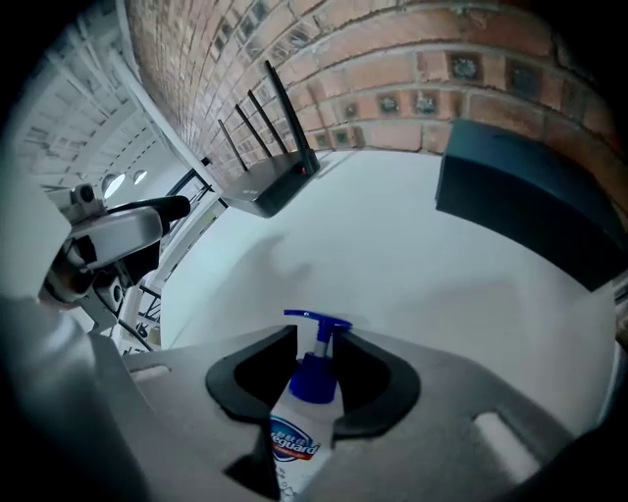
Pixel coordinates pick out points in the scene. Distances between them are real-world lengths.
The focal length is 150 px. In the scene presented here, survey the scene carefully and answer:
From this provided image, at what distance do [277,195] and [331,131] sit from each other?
0.704 feet

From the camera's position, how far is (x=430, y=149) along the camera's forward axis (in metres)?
0.186

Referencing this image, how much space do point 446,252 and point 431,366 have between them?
4.09 inches

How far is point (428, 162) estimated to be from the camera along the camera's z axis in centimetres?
18.6

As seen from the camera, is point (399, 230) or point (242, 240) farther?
point (242, 240)

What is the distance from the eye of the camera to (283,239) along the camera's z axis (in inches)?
8.28

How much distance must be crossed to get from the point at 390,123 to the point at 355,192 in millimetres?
159

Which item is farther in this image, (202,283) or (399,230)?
(202,283)

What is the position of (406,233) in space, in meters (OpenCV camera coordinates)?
(0.096, -0.018, 0.140)

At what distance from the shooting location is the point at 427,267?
114mm

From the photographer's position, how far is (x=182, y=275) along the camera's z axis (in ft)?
1.006

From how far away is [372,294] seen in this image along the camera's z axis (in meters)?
0.122

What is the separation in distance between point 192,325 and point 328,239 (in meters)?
0.261

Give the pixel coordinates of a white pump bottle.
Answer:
(292,438)

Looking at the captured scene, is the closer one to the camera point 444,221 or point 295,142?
point 444,221

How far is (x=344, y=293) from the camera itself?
13.3cm

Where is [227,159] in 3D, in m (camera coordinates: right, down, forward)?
(-0.613, -0.643, 0.851)

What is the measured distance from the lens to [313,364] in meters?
0.097
